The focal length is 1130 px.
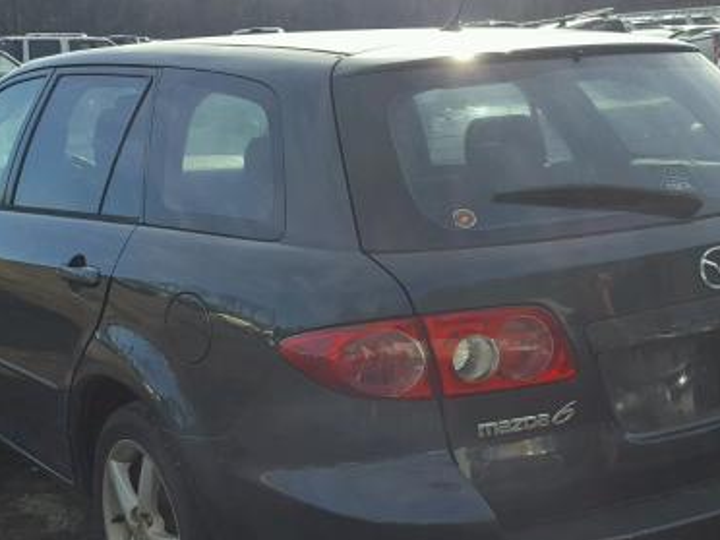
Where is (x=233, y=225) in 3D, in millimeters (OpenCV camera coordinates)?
(-315, -110, 2834)

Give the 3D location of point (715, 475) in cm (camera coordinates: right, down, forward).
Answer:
(83, 48, 258)

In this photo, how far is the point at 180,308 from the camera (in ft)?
9.21

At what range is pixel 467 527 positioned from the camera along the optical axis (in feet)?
7.46

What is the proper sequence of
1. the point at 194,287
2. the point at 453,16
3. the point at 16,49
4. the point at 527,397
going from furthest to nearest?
the point at 16,49, the point at 453,16, the point at 194,287, the point at 527,397

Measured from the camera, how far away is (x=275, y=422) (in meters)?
2.49

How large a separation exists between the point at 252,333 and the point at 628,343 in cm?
84

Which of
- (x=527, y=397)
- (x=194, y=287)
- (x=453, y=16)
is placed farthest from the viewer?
(x=453, y=16)

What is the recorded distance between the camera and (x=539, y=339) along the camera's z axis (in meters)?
2.39

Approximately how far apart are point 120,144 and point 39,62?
0.98 metres

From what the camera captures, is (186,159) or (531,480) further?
(186,159)

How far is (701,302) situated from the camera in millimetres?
2543

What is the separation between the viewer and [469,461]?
7.69 ft

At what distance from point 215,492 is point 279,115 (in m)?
0.93

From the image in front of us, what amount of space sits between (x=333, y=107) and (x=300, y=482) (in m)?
0.89

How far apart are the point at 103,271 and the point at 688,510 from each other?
1713mm

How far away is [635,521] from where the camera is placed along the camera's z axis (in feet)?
7.92

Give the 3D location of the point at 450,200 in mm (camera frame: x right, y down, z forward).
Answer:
(205, -158, 2570)

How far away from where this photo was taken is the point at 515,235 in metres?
2.52

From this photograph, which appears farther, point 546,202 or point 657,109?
point 657,109

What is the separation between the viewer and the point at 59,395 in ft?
11.5

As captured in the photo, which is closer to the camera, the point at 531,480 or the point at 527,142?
the point at 531,480

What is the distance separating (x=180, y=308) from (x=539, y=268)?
3.01 feet
